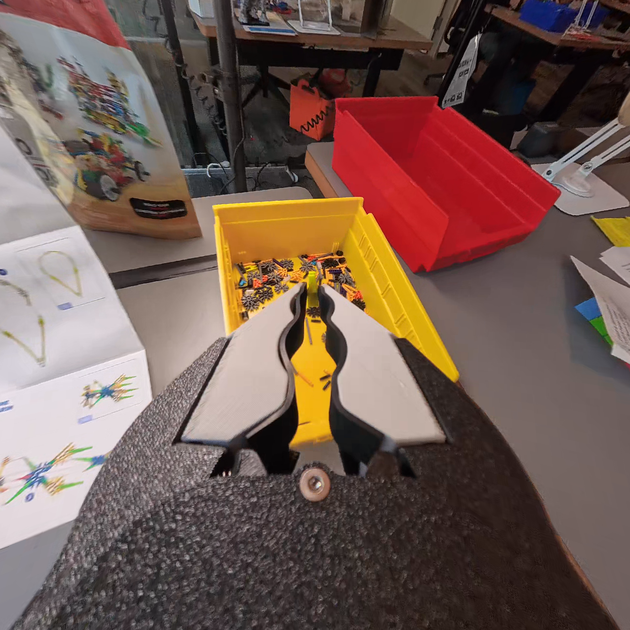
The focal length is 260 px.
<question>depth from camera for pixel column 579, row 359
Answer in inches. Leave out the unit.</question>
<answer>13.6</answer>
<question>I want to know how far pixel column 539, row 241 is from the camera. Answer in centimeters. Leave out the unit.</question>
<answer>46.8</answer>
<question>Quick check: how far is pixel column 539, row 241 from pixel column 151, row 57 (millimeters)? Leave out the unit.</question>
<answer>3407</answer>
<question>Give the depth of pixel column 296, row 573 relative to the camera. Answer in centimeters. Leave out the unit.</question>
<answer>4.1</answer>
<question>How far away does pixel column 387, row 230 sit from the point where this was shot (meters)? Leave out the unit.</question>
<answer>0.401</answer>
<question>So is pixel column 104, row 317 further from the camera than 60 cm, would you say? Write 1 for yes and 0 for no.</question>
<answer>0</answer>
